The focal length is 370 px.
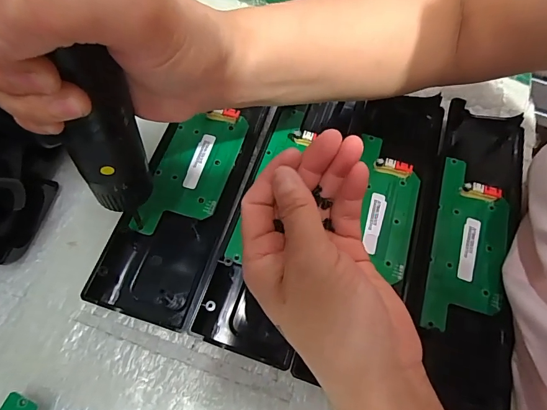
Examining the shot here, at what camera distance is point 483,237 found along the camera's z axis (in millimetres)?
277

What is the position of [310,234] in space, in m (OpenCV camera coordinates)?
(0.017, 0.014, 0.173)

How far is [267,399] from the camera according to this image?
0.767 feet

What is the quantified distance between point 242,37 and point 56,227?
0.20 meters

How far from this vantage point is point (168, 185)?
0.907 feet

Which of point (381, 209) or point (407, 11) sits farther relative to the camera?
point (381, 209)

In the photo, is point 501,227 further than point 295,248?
Yes

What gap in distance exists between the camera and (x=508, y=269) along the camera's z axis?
24.3cm

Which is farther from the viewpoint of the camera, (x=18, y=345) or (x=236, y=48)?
(x=18, y=345)

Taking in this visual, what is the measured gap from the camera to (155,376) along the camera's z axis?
233 mm

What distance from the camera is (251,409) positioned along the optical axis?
230mm

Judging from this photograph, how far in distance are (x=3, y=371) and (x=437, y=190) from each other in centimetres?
33.8

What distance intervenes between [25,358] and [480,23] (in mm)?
355

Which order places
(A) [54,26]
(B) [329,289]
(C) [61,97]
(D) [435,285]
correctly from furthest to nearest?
(D) [435,285] → (B) [329,289] → (C) [61,97] → (A) [54,26]

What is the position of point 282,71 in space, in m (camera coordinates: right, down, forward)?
(0.005, -0.068, 0.189)

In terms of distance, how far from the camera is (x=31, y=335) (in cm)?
23.7

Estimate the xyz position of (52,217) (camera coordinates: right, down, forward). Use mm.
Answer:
(-163, 9, 270)

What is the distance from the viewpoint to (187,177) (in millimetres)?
281

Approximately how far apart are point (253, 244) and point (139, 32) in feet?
0.37

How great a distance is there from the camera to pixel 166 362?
0.24 metres

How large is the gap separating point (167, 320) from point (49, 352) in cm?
7.6

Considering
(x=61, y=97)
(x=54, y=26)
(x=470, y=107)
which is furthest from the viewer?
(x=470, y=107)

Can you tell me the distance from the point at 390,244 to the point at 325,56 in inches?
5.55
